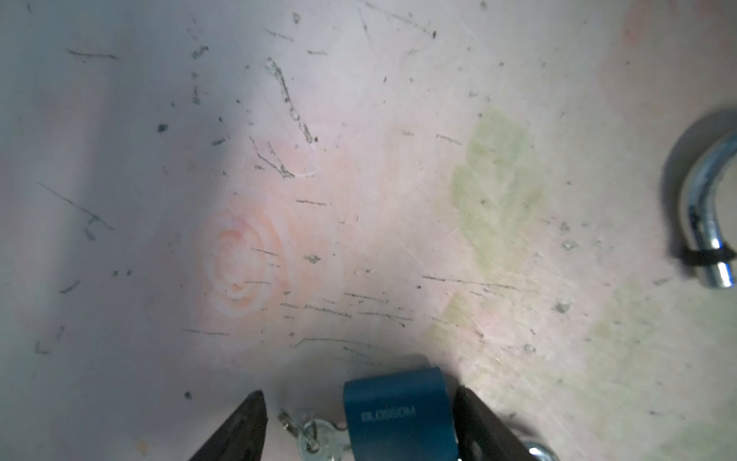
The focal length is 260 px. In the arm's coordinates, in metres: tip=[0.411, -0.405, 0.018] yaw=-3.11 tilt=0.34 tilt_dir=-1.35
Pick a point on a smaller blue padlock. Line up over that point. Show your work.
Smaller blue padlock: at (398, 415)
Where the gripper would land: (356, 402)
Gap right in the image ≈ 0.015 m
Gap up in the image ≈ 0.003 m
Image right, in the arm's axes = (cos(yaw), sin(yaw)) = (cos(-3.11), sin(-3.11)) = (-1.000, -0.032)
Image up, in the arm's axes = (-sin(yaw), cos(yaw)) = (0.032, -1.000)
Move = gap right · image right + gap up · image up = 0.015 · (-1.000, -0.032) + 0.003 · (0.032, -1.000) = (-0.015, -0.003) m
Goal = tip + move = (0.411, -0.405) + (-0.015, -0.003) = (0.396, -0.408) m
Length of the move = √((-0.015)² + (-0.003)²) = 0.015 m
Lined up before moving (within 0.02 m)? 0.015 < 0.02, so yes
